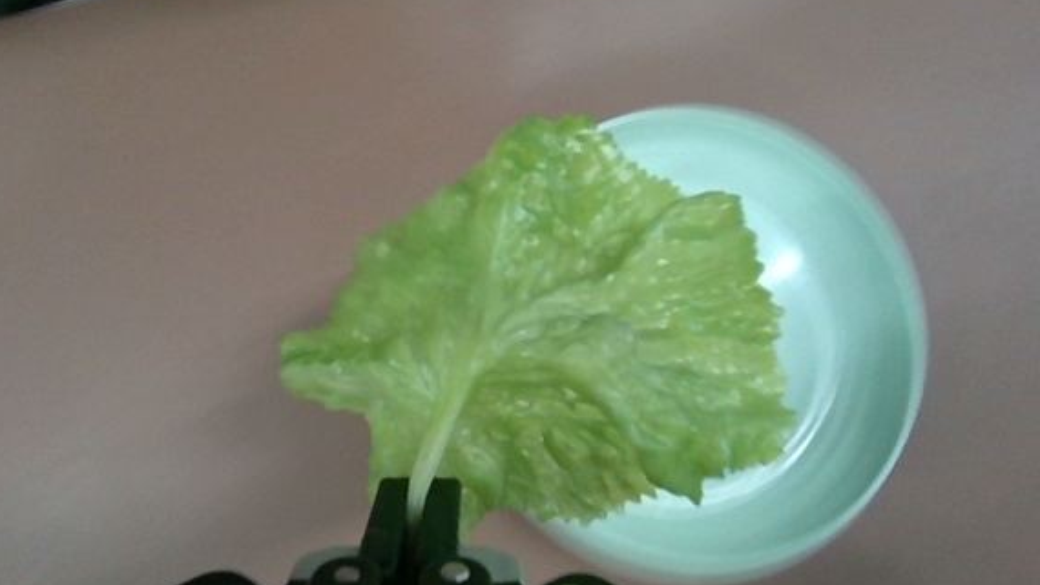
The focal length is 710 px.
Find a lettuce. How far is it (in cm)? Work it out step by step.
Position in the image: (551, 339)
Endpoints: (438, 196), (660, 487)
Apparent size = sqrt((660 - 438)^2 + (487 - 196)^2) = 366 px
Actual size ≈ 9.2 cm
Depth = focal length * actual size / apparent size = 710 * 9.2 / 366 = 17.8 cm
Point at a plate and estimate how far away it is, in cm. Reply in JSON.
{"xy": [840, 276], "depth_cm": 31.9}
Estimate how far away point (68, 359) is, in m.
0.31
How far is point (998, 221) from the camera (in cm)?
33.8
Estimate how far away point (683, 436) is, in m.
0.17
